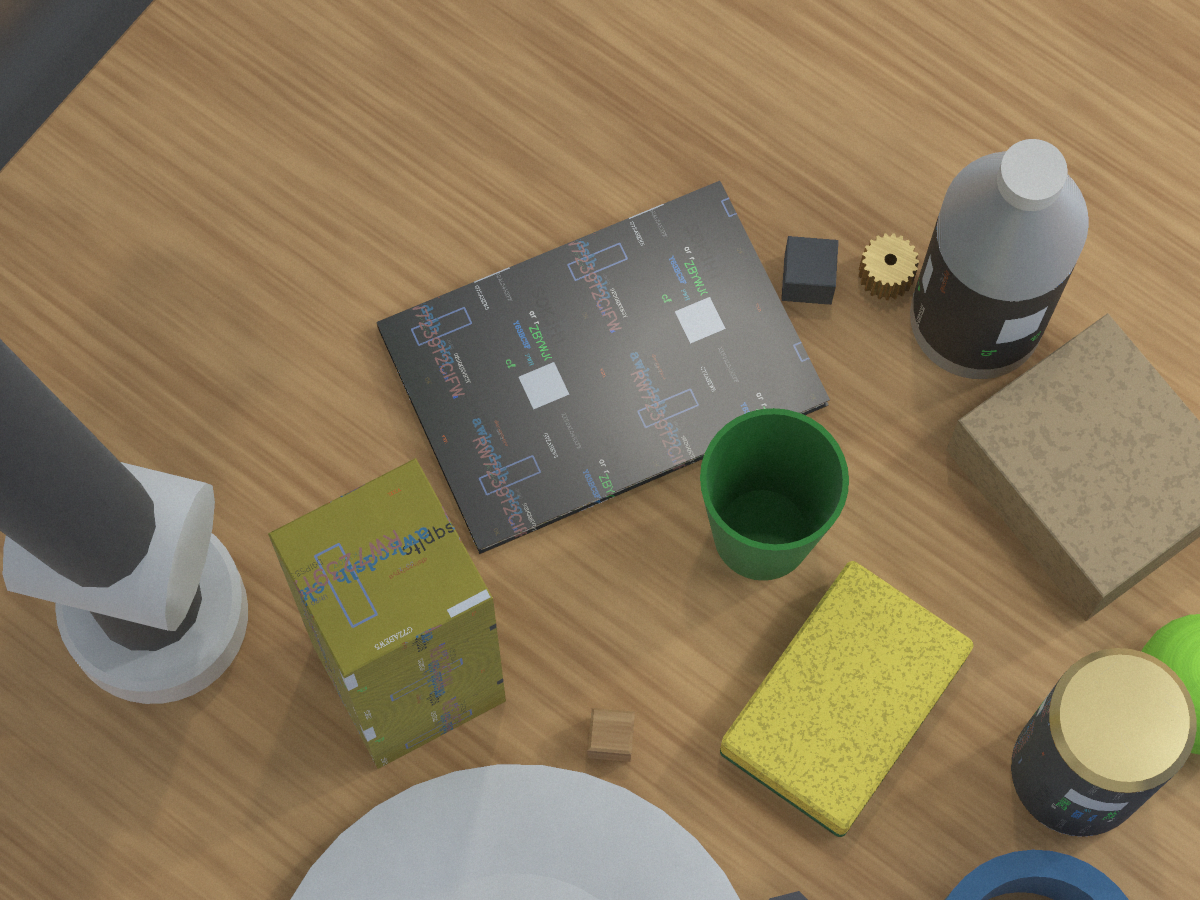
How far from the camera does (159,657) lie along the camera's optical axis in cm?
129.2

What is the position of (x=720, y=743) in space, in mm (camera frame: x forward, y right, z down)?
(1316, 59, 144)

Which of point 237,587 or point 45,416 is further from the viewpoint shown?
point 237,587

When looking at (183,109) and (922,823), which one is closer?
(922,823)

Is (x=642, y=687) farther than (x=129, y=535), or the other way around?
(x=642, y=687)

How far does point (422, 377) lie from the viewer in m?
1.365

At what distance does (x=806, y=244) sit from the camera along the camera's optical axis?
4.496ft

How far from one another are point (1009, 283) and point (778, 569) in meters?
0.181

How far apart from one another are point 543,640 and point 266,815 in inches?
6.32

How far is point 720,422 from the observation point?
4.456ft

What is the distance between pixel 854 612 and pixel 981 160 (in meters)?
0.228

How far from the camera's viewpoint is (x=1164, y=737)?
1.194 metres

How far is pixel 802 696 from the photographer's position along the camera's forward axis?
1296 millimetres

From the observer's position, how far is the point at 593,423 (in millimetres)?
1358

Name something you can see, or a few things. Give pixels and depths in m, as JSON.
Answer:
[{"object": "block", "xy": [810, 270], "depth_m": 1.366}, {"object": "gear", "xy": [888, 266], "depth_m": 1.373}]

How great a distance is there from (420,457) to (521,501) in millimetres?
59

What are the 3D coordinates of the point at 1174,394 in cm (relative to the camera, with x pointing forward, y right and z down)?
(132.2, 28.4, -2.7)

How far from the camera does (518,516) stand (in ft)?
4.404
